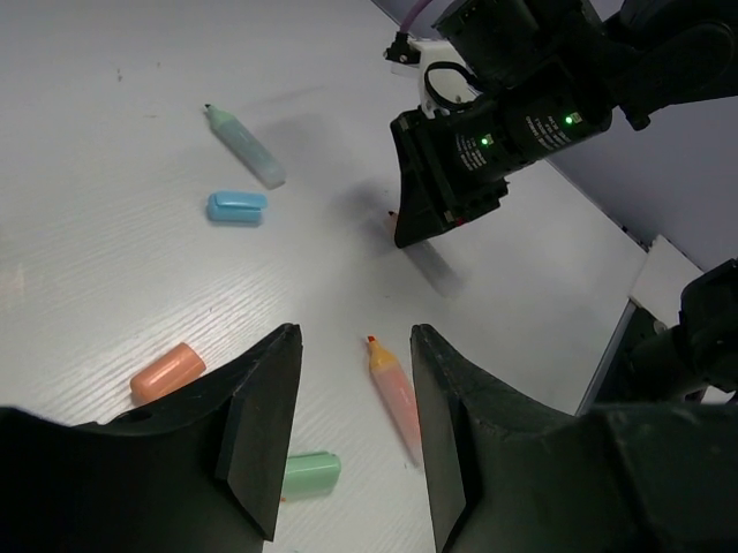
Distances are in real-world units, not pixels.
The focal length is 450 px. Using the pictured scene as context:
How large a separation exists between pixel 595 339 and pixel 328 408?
1.043 feet

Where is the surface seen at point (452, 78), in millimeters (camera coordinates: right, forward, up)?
(63, 350, 159)

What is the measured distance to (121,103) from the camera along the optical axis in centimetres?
38.8

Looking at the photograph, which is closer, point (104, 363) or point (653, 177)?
point (104, 363)

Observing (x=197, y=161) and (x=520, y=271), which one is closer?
(x=197, y=161)

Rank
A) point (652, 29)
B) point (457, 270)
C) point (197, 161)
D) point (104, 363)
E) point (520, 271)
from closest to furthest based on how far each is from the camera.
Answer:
point (652, 29)
point (104, 363)
point (197, 161)
point (457, 270)
point (520, 271)

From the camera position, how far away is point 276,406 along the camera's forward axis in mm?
116

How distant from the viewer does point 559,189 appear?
2.064ft

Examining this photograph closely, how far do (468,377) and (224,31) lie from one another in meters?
0.54

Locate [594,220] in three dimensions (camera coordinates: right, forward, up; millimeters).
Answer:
(308, 621, 87)

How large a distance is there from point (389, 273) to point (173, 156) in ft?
0.69

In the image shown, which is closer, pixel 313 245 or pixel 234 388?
pixel 234 388

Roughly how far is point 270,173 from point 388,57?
142 mm

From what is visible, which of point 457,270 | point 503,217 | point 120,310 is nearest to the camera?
point 120,310

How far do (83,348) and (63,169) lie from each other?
0.15 meters

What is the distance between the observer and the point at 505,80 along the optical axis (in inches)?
10.75

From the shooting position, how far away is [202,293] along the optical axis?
326 millimetres

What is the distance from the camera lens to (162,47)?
0.45 m

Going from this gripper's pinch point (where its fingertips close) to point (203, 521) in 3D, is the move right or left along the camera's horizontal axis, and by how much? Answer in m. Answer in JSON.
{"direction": "left", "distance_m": 0.021}

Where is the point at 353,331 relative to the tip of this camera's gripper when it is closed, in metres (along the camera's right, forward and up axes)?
(-0.009, 0.212, -0.022)

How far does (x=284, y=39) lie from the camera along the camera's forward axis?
0.54 metres

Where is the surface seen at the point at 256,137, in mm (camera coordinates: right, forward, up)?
(-111, 433, 140)

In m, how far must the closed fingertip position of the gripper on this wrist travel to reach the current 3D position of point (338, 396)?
0.19

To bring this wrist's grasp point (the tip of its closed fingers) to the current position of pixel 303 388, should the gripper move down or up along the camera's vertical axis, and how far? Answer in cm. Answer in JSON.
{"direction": "down", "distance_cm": 5.9}

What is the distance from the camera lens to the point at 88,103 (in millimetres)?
373

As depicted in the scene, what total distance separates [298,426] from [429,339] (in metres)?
0.21

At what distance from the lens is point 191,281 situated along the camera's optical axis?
0.33 metres
